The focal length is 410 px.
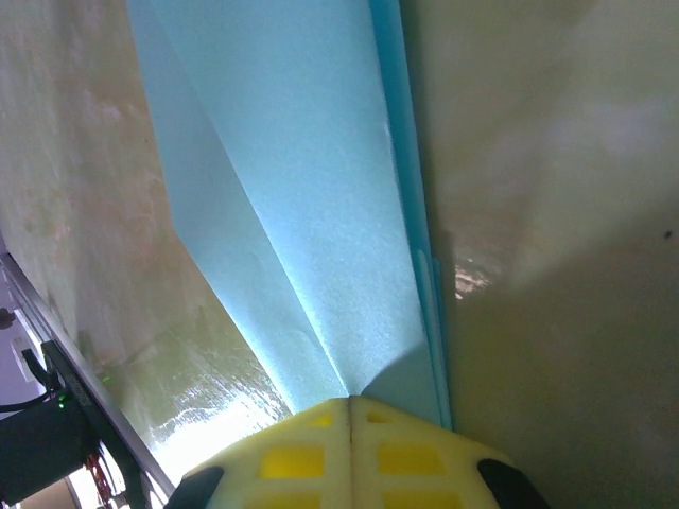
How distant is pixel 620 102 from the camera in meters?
0.047

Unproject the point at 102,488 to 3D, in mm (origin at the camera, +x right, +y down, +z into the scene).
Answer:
(-183, 177, 311)

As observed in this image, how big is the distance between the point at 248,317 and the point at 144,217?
0.066m

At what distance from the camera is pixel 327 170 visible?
0.082m

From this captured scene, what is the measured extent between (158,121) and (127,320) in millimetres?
118

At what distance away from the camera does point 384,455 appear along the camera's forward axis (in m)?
0.069

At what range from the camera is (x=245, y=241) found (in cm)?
11.1

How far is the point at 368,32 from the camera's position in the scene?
0.066 metres

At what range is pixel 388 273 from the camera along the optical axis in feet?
0.254

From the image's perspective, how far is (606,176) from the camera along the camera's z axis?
0.049 meters

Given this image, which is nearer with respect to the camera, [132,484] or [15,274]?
[132,484]

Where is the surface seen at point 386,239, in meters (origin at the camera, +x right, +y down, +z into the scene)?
(0.008, -0.003, 0.076)

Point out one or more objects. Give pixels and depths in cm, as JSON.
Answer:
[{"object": "sheet", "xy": [309, 191], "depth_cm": 8.7}]

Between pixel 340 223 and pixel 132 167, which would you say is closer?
pixel 340 223

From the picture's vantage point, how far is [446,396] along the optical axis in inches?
2.97

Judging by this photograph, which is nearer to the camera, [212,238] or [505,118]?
[505,118]

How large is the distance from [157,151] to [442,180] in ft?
0.337

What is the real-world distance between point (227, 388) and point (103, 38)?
12.6cm
